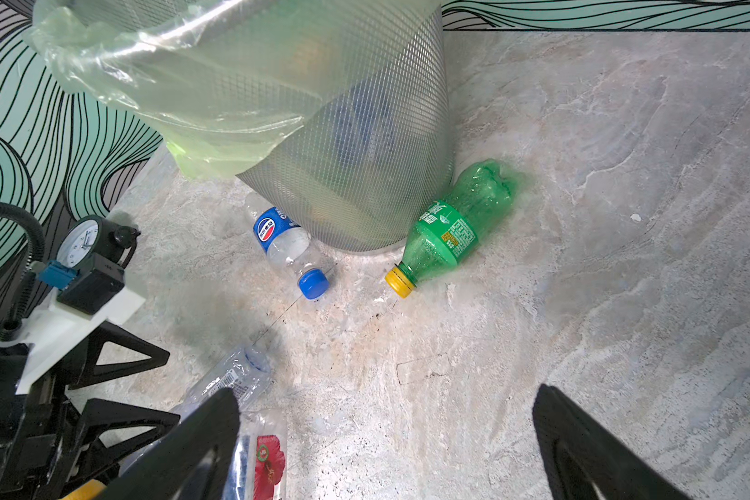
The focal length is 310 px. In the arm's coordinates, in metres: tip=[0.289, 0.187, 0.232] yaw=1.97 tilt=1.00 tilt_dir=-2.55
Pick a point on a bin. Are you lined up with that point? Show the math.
Bin: pixel (361, 124)
Going straight down, the gripper lands at: (451, 407)
Error right in the picture: about -0.027 m
Error up in the picture: about 0.162 m
Picture right, in the arm's axes = (cos(yaw), sin(yaw)) = (cos(1.97), sin(1.97)) = (-0.389, 0.921)
Picture up, in the arm's axes = (-sin(yaw), cos(yaw)) = (-0.921, -0.389)
Move = error right * picture right + error up * picture up = -0.027 * (-0.389, 0.921) + 0.162 * (-0.921, -0.389) = (-0.139, -0.088) m
New position = tip + move = (0.289, 0.187) + (-0.139, -0.088) = (0.150, 0.099) m
Distance to move = sqrt((-0.139)^2 + (-0.088)^2) = 0.165 m
Lined up (within 0.02 m)? 0.165 >= 0.02, so no
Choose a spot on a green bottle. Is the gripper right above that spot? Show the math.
Green bottle: pixel (451, 229)
Going straight down, the gripper lands at: (451, 407)
Error right in the picture: about 0.022 m
Error up in the picture: about 0.139 m
Picture right, in the arm's axes = (cos(yaw), sin(yaw)) = (cos(1.97), sin(1.97)) = (-0.389, 0.921)
Picture up, in the arm's axes = (-sin(yaw), cos(yaw)) = (-0.921, -0.389)
Move = error right * picture right + error up * picture up = 0.022 * (-0.389, 0.921) + 0.139 * (-0.921, -0.389) = (-0.137, -0.034) m
New position = tip + move = (0.289, 0.187) + (-0.137, -0.034) = (0.152, 0.153) m
Distance to move = sqrt((-0.137)^2 + (-0.034)^2) = 0.141 m
Lined up (within 0.02 m)? 0.141 >= 0.02, so no
